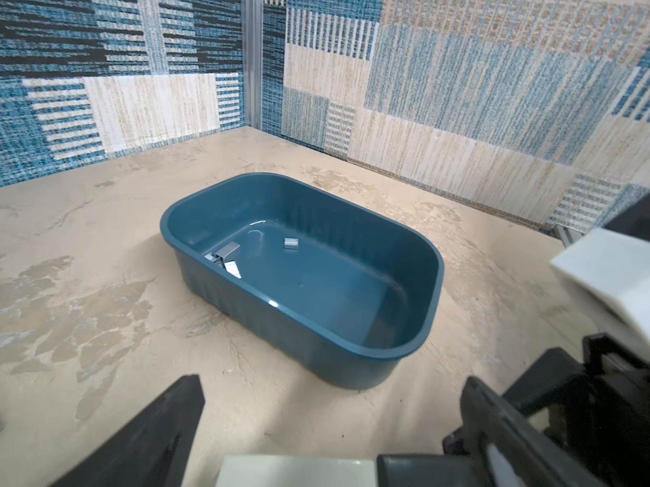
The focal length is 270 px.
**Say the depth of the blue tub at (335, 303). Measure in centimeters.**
The camera is 28.1 centimeters from the blue tub at (335, 303).

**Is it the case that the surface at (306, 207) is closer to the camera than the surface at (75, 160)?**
yes

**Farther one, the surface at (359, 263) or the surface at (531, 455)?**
The surface at (359, 263) is the farther one.

